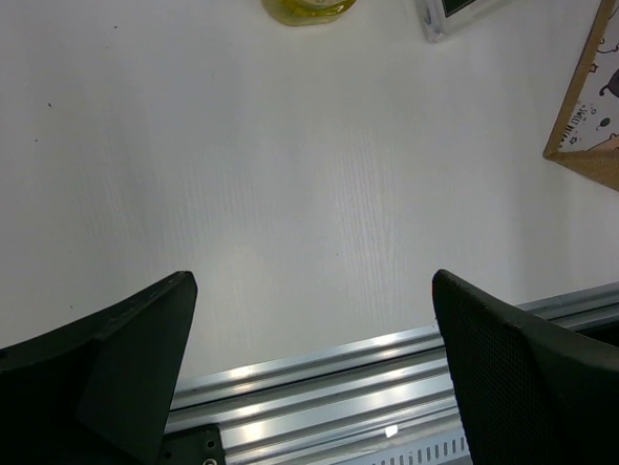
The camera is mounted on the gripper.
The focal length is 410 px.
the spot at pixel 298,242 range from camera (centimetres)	39.3
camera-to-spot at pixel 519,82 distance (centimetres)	42.5
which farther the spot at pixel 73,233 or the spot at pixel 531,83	spot at pixel 531,83
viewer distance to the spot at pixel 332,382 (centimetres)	42.6
